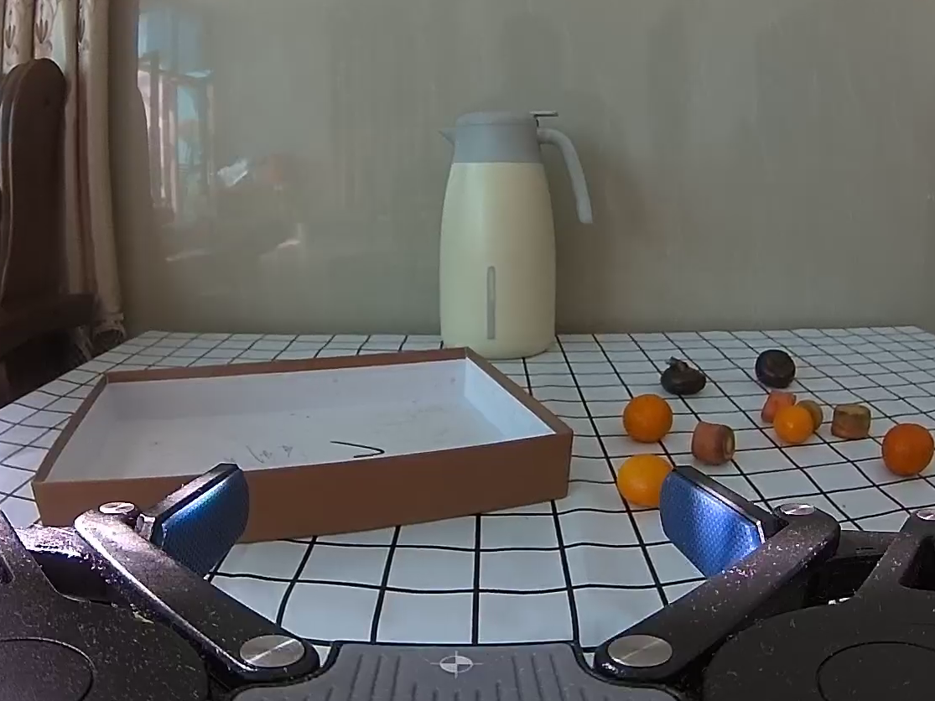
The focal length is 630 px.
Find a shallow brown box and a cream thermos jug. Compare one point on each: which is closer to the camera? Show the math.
Shallow brown box: at (440, 419), depth ~ 52.8 cm
Cream thermos jug: at (496, 245), depth ~ 67.5 cm
Depths: 52.8 < 67.5
Closer: shallow brown box
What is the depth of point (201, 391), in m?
0.513
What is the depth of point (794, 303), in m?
0.808
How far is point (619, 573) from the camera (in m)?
0.309
